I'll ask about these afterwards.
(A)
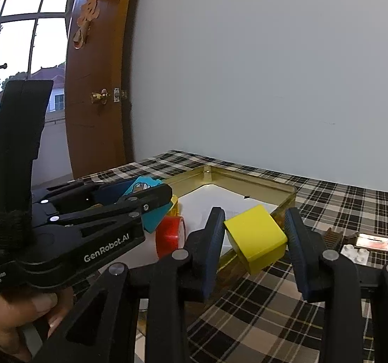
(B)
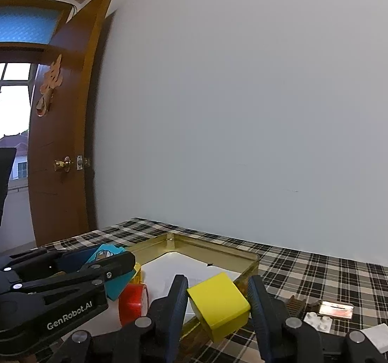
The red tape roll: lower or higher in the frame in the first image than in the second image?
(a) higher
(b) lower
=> a
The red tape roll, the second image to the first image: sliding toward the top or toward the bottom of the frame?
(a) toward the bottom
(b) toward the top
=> b
